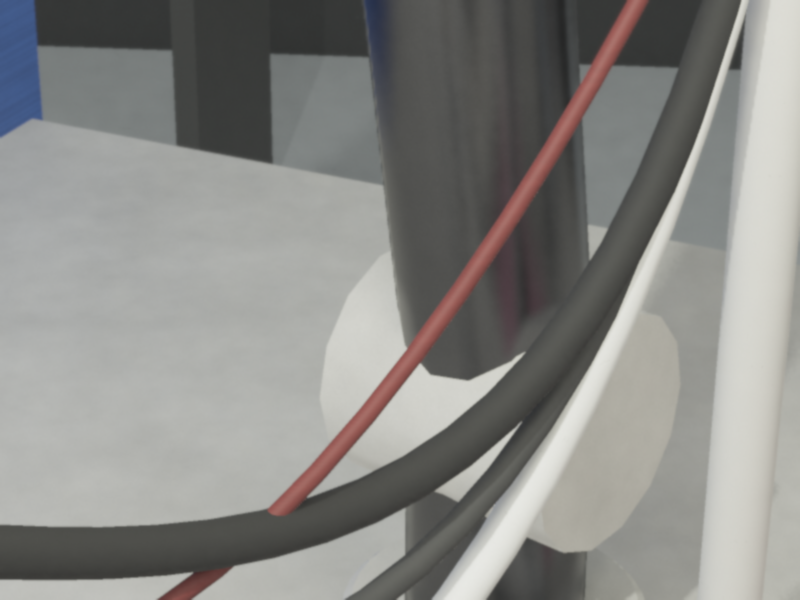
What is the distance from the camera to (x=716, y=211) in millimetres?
3182

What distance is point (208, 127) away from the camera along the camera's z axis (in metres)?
3.02

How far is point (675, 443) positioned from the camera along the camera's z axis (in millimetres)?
1042

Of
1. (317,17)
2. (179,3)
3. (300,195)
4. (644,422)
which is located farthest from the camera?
(317,17)

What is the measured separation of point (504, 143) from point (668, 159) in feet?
0.44

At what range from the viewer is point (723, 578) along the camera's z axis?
2.264 feet

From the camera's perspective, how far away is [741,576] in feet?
2.26

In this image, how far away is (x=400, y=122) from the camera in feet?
2.38

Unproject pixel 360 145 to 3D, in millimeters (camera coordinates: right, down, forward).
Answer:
(-63, -247, 3401)

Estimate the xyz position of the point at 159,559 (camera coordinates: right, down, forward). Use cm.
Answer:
(-5.6, 6.0, 49.5)

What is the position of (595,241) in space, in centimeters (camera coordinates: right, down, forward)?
(11.5, -3.4, 124.8)

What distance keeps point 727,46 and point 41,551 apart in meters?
0.24

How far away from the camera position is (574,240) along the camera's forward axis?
0.76 meters

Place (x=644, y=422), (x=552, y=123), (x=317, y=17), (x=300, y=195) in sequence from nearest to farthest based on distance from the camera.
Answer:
1. (x=552, y=123)
2. (x=644, y=422)
3. (x=300, y=195)
4. (x=317, y=17)

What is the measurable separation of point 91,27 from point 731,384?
10.580ft

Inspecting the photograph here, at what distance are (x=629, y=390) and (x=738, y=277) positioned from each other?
15.5 cm

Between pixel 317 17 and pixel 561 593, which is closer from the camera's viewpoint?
pixel 561 593

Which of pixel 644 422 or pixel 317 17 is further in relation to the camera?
pixel 317 17

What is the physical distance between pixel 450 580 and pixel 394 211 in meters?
0.20

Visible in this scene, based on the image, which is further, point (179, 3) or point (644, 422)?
point (179, 3)

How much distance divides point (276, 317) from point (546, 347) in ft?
1.92

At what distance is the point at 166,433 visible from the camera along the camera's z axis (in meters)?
1.05

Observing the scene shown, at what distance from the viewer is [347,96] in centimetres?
359.1
